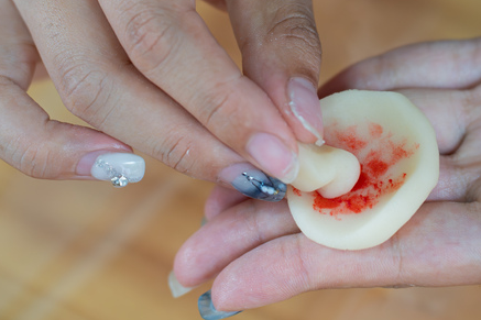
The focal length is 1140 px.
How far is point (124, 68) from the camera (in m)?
0.293
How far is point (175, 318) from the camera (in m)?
0.343
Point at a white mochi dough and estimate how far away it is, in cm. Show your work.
Pixel: (381, 170)
Edges: (334, 247), (405, 96)
Apparent span = √((405 − 334)² + (247 − 96)²) = 167 px
Actual span ≈ 4.5 cm
Depth = focal length × actual span ÷ apparent span = 1140 × 4.5 ÷ 167 = 30.7 cm
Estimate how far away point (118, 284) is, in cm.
35.3
